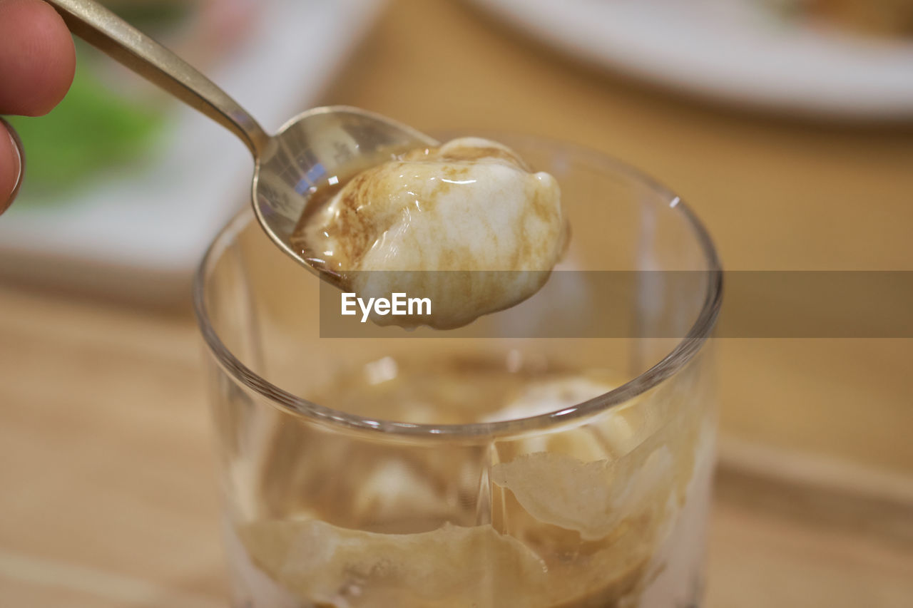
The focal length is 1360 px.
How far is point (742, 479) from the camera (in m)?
0.27
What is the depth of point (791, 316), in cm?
30.8
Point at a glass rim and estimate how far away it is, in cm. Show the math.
Pixel: (488, 428)
Edge pixels: (218, 361), (719, 311)
Apparent size = √((719 − 218)² + (361 − 311)²) = 503 px
Actual size ≈ 7.0 cm
Distance = focal length × actual size ÷ apparent size = 1360 × 7.0 ÷ 503 = 18.9 cm
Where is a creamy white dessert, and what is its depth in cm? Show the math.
Pixel: (441, 231)
Edge pixels: (296, 242), (564, 223)
Apparent size = √((564 − 296)² + (242 − 223)²) = 269 px
Actual size ≈ 4.0 cm
Distance = focal length × actual size ÷ apparent size = 1360 × 4.0 ÷ 269 = 20.2 cm
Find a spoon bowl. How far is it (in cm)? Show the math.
Pixel: (320, 165)
Edge pixels: (257, 217), (379, 115)
Apparent size = √((379 − 257)² + (217 − 115)²) = 159 px
Actual size ≈ 2.7 cm
Distance = focal length × actual size ÷ apparent size = 1360 × 2.7 ÷ 159 = 23.1 cm
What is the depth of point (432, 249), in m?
0.20
